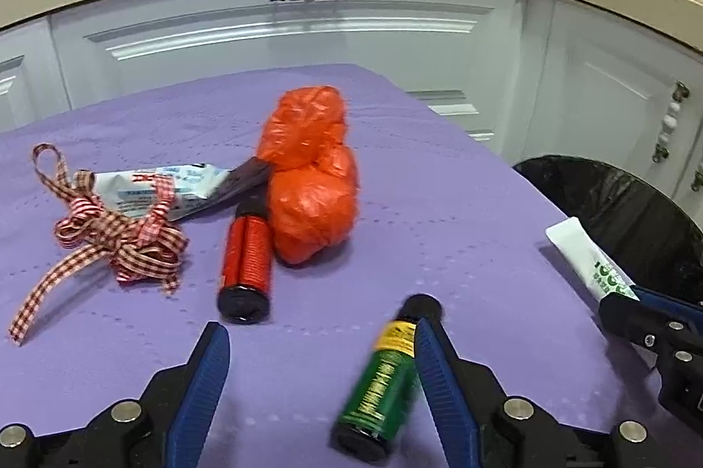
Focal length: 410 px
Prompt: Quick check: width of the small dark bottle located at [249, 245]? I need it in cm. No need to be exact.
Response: about 2 cm

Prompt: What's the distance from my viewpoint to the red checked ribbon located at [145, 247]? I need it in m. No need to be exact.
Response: about 0.19 m

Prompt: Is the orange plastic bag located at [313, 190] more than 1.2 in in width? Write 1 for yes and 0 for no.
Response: 1

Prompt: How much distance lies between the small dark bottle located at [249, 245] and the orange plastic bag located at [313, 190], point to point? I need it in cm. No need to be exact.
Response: about 4 cm

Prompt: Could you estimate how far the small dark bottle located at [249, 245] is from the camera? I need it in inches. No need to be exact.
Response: about 7 in

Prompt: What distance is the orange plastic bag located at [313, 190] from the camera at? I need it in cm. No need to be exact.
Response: about 19 cm

